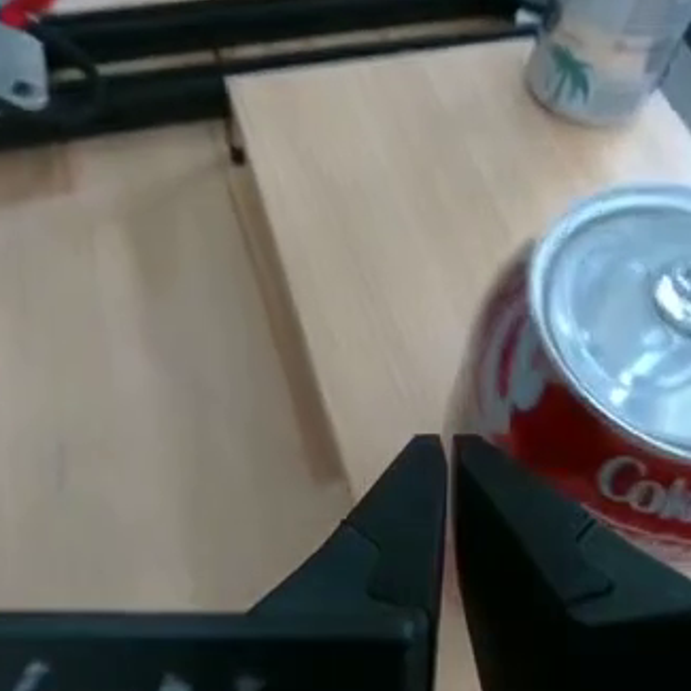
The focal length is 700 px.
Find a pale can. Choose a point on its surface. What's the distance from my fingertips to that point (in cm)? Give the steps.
Where the fingertips would meet: at (461, 471), depth: about 10.9 cm
Pale can: at (607, 52), depth: about 27.2 cm
Forward = object depth - fingertip depth = 27.2 - 10.9 = 16.3 cm
Right of the fingertips: about 7.3 cm
Down from the fingertips: about -13.7 cm
Total distance = sqrt(forward^2 + right^2 + down^2) = sqrt(16.3^2 + 7.3^2 + (-13.7)^2) = 22.5 cm
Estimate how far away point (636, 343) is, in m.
0.102
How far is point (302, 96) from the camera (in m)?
0.304
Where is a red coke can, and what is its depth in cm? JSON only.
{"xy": [685, 390], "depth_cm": 9.9}
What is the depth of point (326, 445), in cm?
27.0
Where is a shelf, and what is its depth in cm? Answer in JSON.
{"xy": [358, 209], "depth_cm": 27.5}
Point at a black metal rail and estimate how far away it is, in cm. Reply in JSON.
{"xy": [160, 96], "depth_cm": 33.4}
